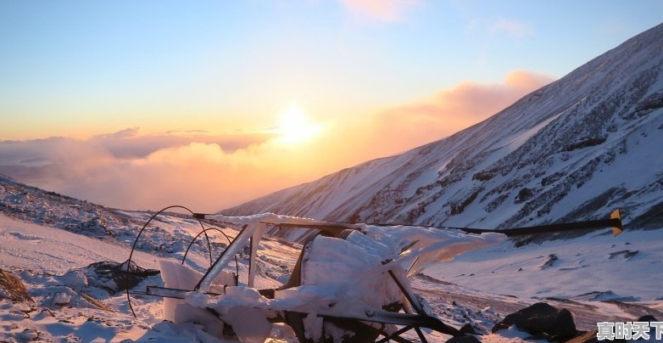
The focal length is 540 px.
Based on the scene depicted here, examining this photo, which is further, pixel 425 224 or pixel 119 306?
pixel 425 224

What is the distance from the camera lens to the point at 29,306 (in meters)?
7.63

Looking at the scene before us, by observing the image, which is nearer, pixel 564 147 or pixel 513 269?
pixel 513 269

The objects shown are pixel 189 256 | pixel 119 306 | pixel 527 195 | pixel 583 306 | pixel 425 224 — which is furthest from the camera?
pixel 425 224

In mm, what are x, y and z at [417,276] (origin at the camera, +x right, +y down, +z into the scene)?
(5287, 6431, 33043)

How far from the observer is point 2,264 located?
10031mm

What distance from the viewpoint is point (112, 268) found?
37.2 ft

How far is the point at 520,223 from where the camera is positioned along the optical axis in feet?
159

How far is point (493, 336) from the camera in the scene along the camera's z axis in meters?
12.0

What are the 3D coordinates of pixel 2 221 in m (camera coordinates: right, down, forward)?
(-9.53, 1.44, 15.66)

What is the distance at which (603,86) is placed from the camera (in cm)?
7306

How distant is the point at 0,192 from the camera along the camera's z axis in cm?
2069

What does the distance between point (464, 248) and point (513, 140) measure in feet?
235

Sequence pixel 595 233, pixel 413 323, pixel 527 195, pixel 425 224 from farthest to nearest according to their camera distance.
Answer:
pixel 425 224 > pixel 527 195 > pixel 595 233 > pixel 413 323

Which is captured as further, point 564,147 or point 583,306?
point 564,147

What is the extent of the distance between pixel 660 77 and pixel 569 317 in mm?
63872

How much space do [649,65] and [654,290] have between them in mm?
52264

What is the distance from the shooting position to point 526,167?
6186cm

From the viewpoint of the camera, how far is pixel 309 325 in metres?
7.57

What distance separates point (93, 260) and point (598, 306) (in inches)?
767

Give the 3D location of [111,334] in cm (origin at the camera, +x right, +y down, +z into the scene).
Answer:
(-292, 216, 716)

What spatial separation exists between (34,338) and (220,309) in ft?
8.47

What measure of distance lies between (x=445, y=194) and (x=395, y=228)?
6259cm
